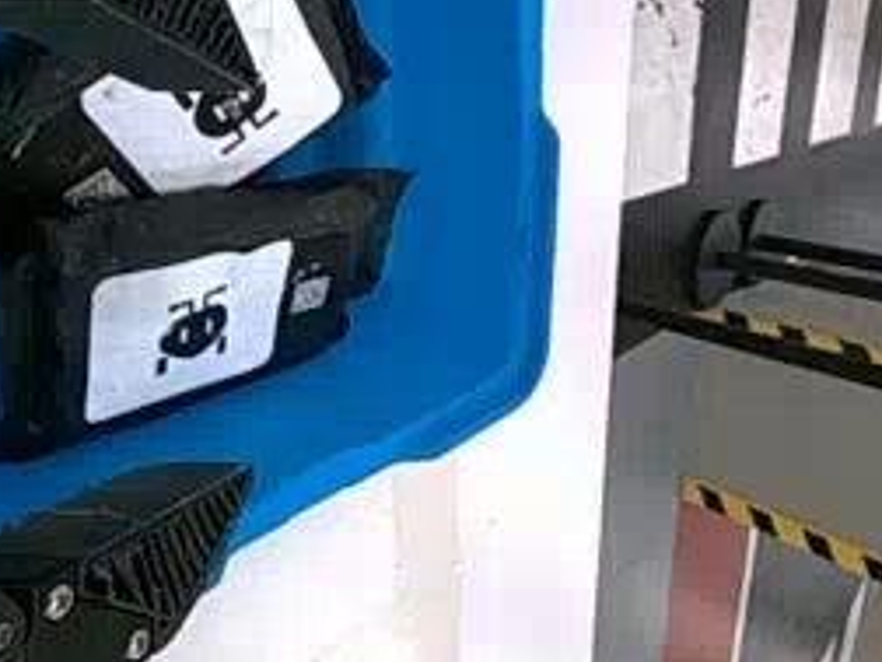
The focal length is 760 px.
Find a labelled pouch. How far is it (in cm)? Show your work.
Location: (176, 295)
Edge pixels: (1, 348), (383, 258)
Span in pixels = sqrt((383 - 1)^2 + (348 - 258)^2) = 392 px
Actual span ≈ 12.8 cm
Distance from the camera = focal length * actual span / span in pixels = 760 * 12.8 / 392 = 24.8 cm
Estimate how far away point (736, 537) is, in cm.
337.5
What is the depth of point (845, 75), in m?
3.235
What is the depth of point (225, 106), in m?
0.224
